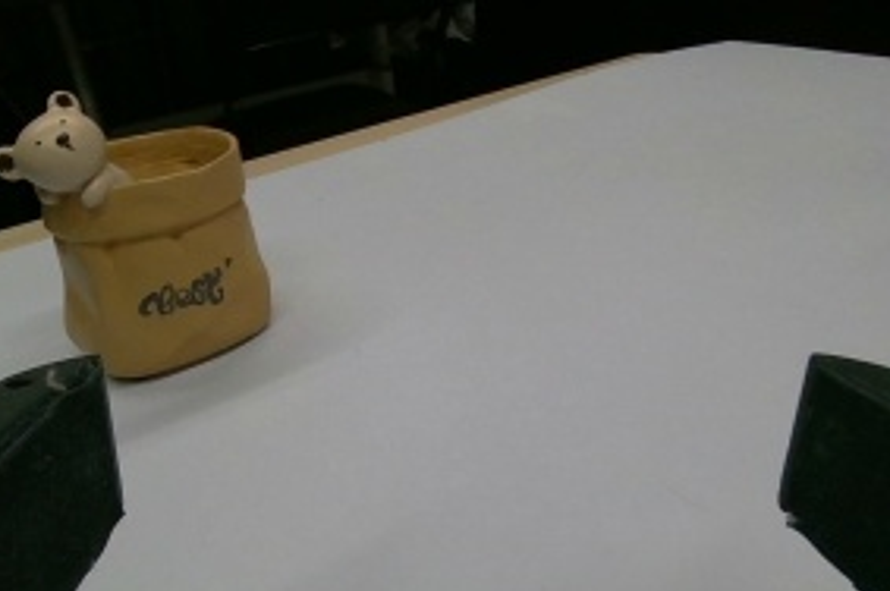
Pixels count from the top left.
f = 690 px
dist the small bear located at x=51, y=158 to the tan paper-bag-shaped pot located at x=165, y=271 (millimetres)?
Approx. 52 millimetres

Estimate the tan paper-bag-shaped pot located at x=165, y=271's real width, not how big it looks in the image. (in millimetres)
Approx. 72 millimetres

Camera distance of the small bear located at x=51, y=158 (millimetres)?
Approx. 216 millimetres

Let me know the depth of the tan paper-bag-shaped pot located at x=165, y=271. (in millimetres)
Approx. 251 millimetres

